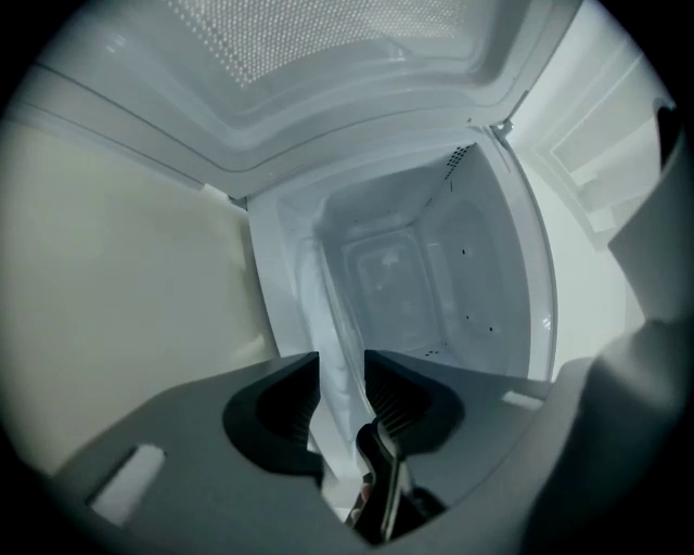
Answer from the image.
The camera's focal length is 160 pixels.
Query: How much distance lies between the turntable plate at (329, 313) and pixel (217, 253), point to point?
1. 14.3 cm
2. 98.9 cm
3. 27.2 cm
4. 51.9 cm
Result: 1. 14.3 cm
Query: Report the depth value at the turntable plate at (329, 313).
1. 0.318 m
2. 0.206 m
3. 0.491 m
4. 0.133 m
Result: 2. 0.206 m
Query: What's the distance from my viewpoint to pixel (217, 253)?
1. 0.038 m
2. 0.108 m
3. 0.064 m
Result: 2. 0.108 m
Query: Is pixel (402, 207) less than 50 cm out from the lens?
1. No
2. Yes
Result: 2. Yes
